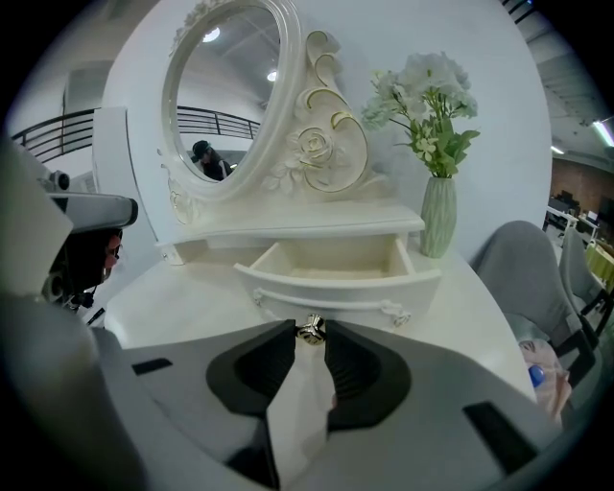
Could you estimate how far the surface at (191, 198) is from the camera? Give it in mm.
It's about 381 mm away.
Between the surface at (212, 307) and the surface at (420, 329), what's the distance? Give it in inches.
Straight line: 11.5 in.
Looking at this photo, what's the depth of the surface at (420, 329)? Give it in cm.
I'd say 12.0 cm.
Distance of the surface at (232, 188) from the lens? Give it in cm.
30.2 cm from the camera.
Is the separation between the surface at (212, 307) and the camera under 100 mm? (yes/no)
No
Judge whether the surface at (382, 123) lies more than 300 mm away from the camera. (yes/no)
No
